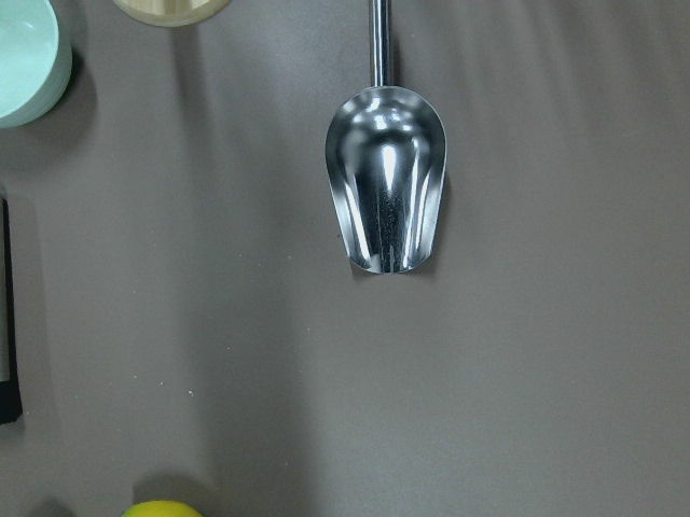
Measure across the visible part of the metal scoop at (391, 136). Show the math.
Physical span: about 9.3 cm
Edge pixels: (327, 136), (444, 136)
Apparent span = 444 - 327 = 117 px
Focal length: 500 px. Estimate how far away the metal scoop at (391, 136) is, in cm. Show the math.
Depth = focal length * physical span / apparent span = 500 * 9.3 / 117 = 39.7 cm
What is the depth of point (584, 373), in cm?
40.1
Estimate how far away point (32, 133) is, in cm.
46.1
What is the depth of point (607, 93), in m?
0.42
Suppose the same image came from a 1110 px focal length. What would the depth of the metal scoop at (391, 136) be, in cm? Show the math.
Depth = focal length * physical span / apparent span = 1110 * 9.3 / 117 = 88.2 cm
